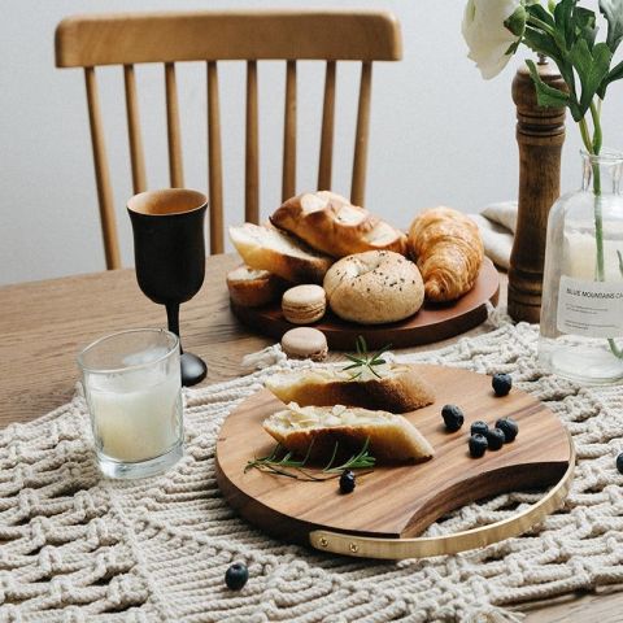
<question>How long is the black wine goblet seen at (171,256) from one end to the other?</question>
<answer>approx. 14.0 centimeters</answer>
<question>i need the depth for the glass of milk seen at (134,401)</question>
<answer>approx. 102.2 centimeters</answer>
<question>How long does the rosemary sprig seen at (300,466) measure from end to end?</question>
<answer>approx. 8.6 centimeters</answer>
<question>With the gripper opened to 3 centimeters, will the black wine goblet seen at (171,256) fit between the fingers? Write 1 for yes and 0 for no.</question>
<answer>0</answer>
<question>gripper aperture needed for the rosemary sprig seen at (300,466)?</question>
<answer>approx. 2.5 centimeters</answer>
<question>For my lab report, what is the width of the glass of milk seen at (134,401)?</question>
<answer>approx. 6.2 centimeters</answer>
